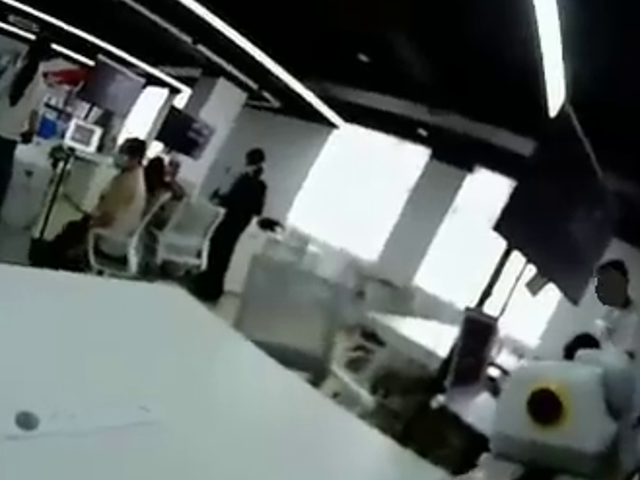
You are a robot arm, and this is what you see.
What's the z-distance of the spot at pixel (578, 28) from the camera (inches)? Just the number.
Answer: 78.3
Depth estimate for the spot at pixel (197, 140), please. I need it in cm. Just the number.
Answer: 369.0
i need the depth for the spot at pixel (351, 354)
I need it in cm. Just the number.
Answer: 239.4
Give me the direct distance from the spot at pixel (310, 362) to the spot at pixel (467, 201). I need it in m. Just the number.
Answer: 3.826
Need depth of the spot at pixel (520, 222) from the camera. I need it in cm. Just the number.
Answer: 80.7
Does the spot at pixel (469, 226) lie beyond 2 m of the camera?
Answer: Yes.
